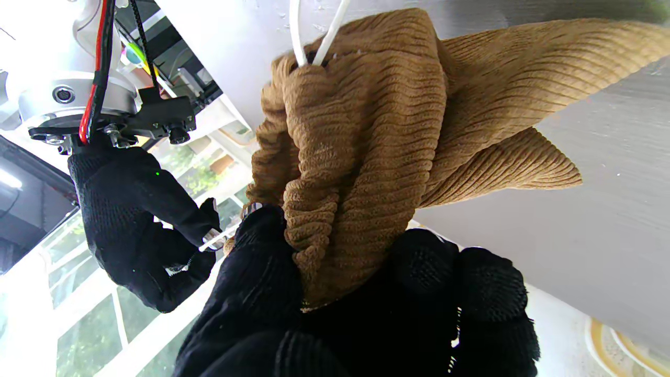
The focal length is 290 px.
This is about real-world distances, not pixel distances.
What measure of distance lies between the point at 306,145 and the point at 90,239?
0.176 meters

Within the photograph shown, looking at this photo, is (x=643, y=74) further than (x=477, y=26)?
No

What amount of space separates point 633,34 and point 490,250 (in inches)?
15.50

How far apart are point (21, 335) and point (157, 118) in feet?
2.952

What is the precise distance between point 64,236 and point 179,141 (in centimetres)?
103.2

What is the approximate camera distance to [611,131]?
7.93 inches

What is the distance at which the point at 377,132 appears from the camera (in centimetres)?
11.2

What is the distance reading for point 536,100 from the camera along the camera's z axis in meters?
0.121

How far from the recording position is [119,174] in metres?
0.197

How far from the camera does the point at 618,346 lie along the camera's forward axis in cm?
35.7

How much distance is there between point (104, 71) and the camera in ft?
0.639

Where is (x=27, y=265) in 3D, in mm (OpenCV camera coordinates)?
(-969, 209, 907)

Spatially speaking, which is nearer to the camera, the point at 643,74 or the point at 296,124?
the point at 296,124

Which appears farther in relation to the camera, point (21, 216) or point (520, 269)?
point (21, 216)

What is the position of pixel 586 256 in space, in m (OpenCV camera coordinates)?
(0.284, 0.062, 0.309)

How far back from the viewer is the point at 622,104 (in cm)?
18.5

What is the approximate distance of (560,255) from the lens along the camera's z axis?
1.113ft

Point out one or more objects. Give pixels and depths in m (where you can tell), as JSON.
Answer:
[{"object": "cord", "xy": [219, 237]}, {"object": "ribbed tan bag", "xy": [366, 136], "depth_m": 0.114}]
